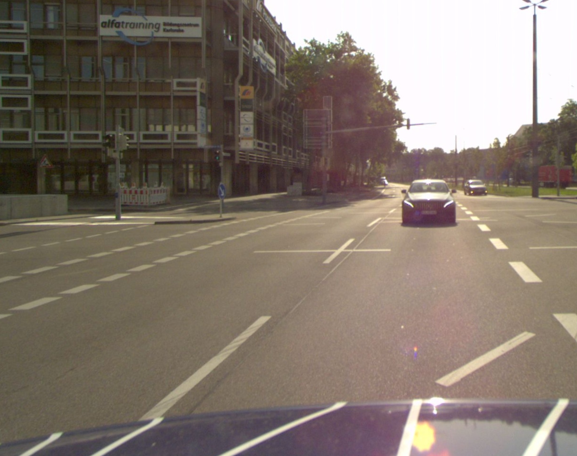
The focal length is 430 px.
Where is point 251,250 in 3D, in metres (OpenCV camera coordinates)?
(-0.68, 0.50, 11.00)

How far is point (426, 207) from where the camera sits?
13232 mm

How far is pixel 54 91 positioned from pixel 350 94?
2221 cm

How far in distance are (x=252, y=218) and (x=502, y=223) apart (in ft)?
33.6

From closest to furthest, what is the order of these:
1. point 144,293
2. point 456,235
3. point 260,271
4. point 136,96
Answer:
point 144,293 → point 260,271 → point 456,235 → point 136,96

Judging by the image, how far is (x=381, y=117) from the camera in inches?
1950

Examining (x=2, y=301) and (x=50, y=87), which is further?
(x=50, y=87)

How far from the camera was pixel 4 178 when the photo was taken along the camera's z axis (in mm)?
50957

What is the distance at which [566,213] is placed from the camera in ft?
49.6

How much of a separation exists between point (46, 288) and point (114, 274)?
0.99 m

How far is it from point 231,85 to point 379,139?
69.5ft

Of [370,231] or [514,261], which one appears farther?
[370,231]

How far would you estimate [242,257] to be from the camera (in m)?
10.1

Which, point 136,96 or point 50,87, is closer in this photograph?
point 136,96

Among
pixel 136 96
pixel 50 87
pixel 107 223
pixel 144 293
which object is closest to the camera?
pixel 144 293

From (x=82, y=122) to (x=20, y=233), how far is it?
82.3 ft

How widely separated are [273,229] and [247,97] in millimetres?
24125

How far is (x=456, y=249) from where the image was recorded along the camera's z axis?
9.28 m

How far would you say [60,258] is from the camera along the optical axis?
1132cm

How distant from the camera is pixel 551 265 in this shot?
702 cm

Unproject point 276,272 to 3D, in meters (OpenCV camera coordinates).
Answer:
(-0.08, 0.79, 8.36)

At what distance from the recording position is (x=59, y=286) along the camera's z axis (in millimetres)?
8617

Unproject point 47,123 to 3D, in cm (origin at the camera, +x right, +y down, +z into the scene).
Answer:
(-1740, -829, 3961)
